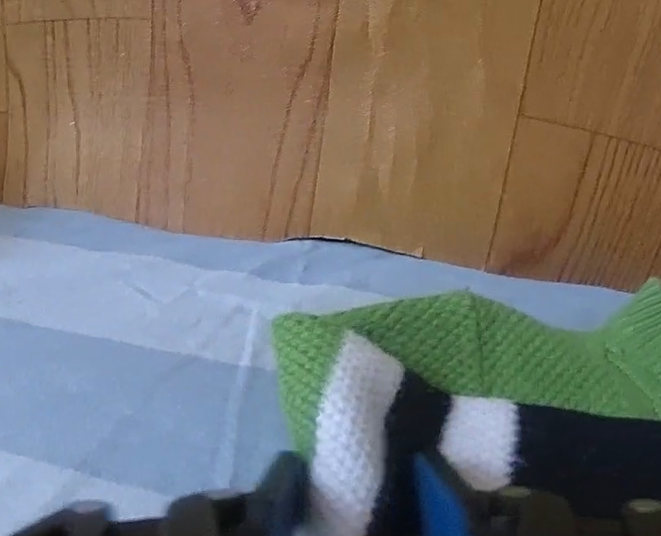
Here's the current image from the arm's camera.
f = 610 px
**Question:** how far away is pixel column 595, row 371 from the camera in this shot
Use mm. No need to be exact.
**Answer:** 196

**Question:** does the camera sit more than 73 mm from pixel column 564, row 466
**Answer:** yes

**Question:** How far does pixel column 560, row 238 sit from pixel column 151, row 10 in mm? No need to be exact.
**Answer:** 223

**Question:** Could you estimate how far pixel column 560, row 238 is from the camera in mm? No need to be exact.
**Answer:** 281

